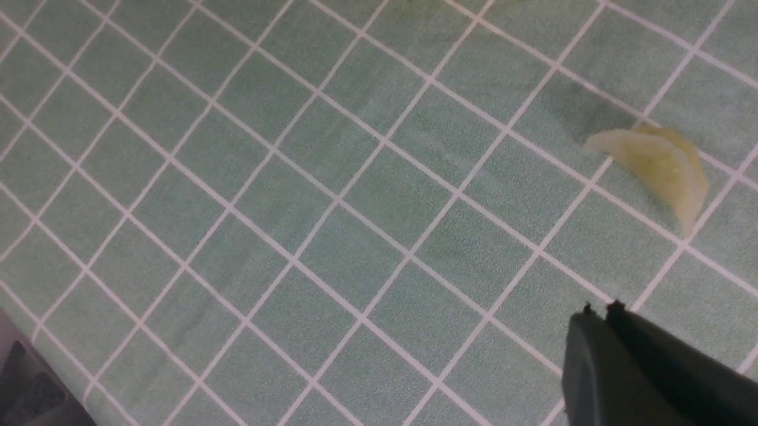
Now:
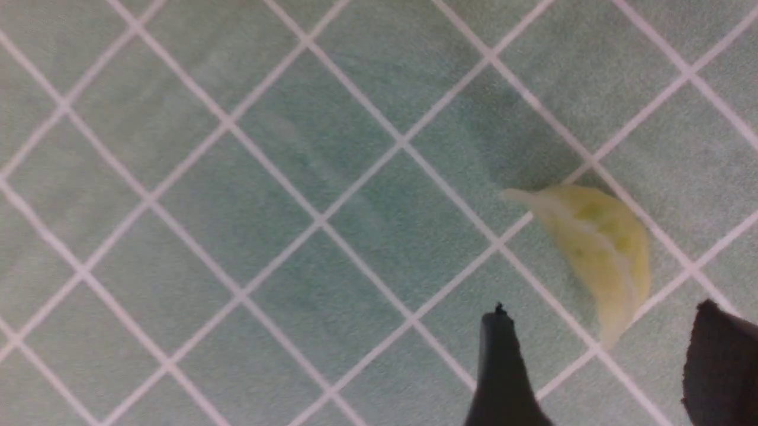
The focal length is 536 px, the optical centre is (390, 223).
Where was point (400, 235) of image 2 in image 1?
[517, 191]
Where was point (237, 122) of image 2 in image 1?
[390, 139]
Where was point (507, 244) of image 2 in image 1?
[597, 183]
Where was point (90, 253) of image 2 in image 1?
[298, 245]
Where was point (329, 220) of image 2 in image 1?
[464, 191]
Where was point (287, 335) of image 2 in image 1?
[446, 278]
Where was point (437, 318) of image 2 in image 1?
[557, 245]
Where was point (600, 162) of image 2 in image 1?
[649, 116]
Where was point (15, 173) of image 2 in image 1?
[240, 200]
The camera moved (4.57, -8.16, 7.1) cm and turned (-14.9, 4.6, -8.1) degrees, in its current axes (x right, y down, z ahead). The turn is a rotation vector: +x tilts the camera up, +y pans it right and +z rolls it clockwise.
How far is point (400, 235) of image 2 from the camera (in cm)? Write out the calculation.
In image 1: (517, 191)
Lens distortion: small
With the camera's turn undone = (517, 191) rotated by (14.9, -4.6, 8.1) degrees = (490, 64)
Parallax in y = 64 - 235 = -171 px
Pixels from centre = 64 - 223 = -159 px
Depth = (focal length × move down - pixels from centre × move ahead) / parallax = (536 × (-8.16) - (-159) × 7.1) / (-171) = (-4373.76 - (-1128.9)) / (-171) = -3244.86 / (-171) = 19.0 cm
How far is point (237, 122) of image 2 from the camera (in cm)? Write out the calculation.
In image 1: (390, 139)
Lens distortion: small
With the camera's turn undone = (390, 139) rotated by (14.9, -4.6, 8.1) degrees = (368, -16)
Parallax in y = -16 - 122 = -138 px
Pixels from centre = -16 - 223 = -239 px
Depth = (focal length × move down - pixels from centre × move ahead) / parallax = (536 × (-8.16) - (-239) × 7.1) / (-138) = (-4373.76 - (-1696.9)) / (-138) = -2676.86 / (-138) = 19.4 cm
